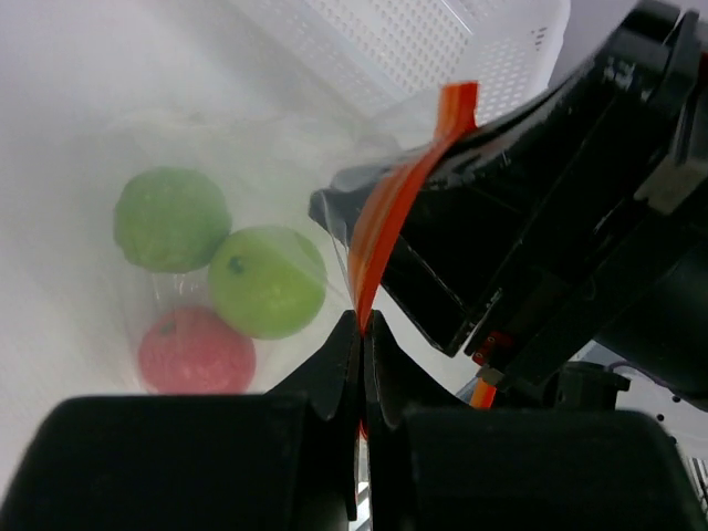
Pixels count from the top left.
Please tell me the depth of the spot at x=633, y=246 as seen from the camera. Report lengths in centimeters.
8.1
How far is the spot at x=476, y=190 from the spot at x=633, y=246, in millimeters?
40
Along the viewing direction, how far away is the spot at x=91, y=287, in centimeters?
32.0
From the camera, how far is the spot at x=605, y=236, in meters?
0.088
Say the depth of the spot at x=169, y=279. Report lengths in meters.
0.345
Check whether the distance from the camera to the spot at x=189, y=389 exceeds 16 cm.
yes
